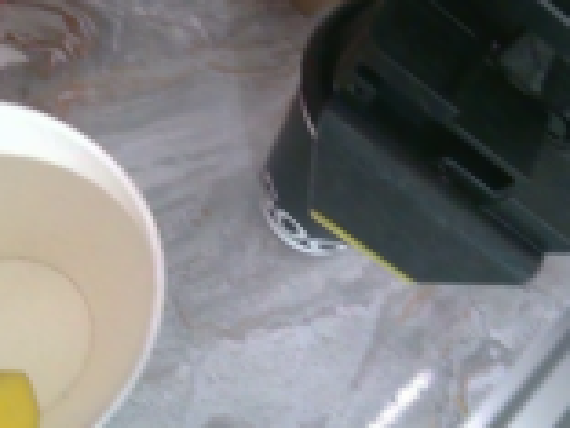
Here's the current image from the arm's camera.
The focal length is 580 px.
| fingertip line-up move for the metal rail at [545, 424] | right 12.8 cm; down 19.2 cm |
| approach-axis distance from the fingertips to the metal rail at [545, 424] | 17.0 cm |
